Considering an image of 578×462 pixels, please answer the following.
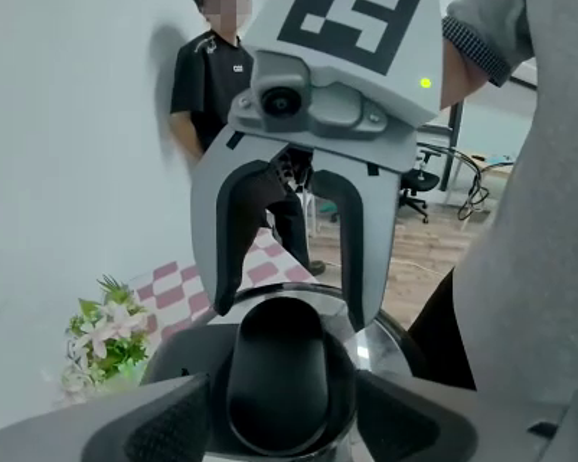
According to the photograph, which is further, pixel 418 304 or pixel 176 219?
pixel 418 304

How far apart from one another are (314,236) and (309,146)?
1972 mm

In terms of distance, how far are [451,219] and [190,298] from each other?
8.937 feet

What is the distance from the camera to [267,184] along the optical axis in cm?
14.5

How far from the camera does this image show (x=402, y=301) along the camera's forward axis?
1.329 meters

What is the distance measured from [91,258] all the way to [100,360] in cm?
44.4

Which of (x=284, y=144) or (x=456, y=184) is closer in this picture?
(x=284, y=144)

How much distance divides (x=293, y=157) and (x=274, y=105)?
3.5 centimetres

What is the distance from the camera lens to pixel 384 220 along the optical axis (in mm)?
123

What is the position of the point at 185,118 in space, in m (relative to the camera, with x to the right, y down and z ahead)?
(-0.408, -0.466, 0.801)

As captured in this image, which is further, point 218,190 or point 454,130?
point 454,130

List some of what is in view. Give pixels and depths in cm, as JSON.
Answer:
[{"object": "black knob", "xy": [280, 372], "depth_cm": 9.9}]

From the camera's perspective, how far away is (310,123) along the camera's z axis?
0.123m

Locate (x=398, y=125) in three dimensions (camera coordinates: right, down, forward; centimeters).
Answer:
(6.7, -6.6, 12.4)

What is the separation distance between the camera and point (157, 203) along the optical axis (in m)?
0.789

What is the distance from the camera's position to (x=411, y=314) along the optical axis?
1.236 metres

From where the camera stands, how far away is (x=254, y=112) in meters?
0.126

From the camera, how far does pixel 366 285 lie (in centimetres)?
12.1
